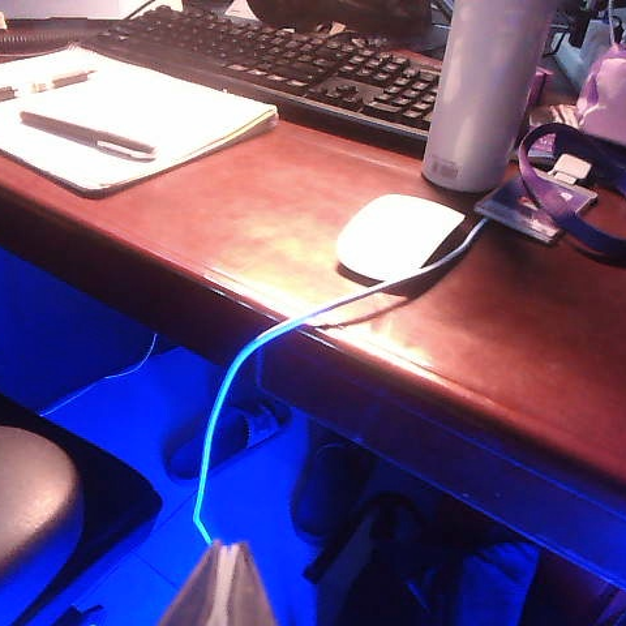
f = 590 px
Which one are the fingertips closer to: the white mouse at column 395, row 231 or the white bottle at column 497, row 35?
The white mouse.
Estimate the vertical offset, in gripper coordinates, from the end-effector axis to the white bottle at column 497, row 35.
Up by 0.050 m.
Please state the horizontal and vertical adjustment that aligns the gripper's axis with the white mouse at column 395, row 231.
Right by 0.078 m / down by 0.061 m.
